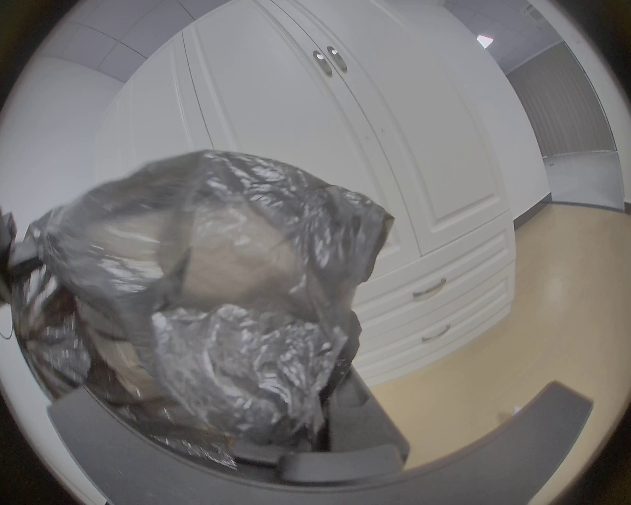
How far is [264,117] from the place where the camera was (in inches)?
14.21

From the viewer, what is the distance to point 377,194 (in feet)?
1.284

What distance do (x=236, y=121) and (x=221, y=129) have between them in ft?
0.162

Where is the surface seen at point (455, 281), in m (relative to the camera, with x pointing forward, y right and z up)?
(0.421, 0.424, -0.085)

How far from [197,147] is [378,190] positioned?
52.3 centimetres

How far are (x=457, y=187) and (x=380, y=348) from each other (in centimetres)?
53.9

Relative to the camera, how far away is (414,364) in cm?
50.3

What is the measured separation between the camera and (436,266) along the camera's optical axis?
0.415 meters

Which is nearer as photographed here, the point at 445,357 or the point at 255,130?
the point at 255,130

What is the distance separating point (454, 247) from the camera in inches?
15.77

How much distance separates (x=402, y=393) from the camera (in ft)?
1.505

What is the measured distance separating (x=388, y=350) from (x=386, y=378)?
16.0 centimetres

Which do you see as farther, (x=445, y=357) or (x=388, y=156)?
(x=445, y=357)

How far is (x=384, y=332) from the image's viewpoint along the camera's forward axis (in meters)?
0.472

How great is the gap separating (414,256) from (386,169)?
0.783ft

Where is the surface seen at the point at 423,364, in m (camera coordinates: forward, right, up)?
(0.505, 0.411, -0.417)

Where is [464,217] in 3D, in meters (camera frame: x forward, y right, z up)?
(0.383, 0.428, 0.104)

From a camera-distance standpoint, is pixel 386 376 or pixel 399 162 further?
pixel 386 376

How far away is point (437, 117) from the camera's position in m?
0.328

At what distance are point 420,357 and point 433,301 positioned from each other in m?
0.239

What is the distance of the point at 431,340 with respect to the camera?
472 millimetres
